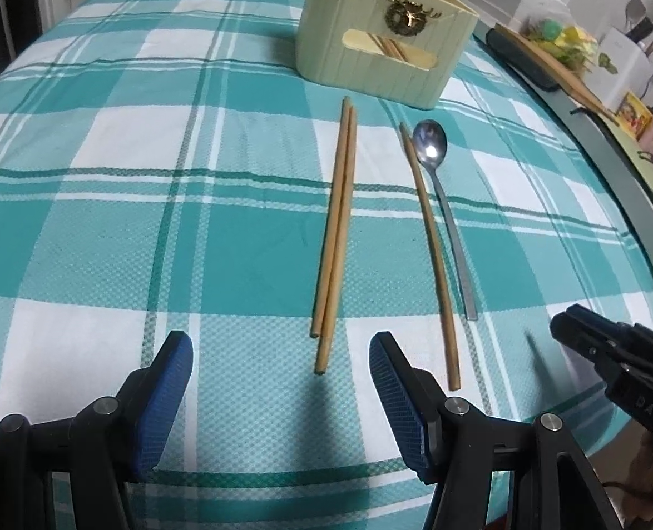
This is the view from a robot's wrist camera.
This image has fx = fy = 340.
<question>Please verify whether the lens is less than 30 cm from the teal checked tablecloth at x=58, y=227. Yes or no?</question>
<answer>Yes</answer>
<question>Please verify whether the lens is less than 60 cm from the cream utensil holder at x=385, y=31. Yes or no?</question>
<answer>Yes</answer>
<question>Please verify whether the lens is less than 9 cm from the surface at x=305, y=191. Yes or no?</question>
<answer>No</answer>
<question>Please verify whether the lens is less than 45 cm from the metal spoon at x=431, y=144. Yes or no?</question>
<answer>Yes</answer>
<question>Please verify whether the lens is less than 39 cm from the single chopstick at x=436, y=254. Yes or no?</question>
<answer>Yes</answer>
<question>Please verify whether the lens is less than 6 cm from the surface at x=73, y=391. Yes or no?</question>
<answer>No</answer>
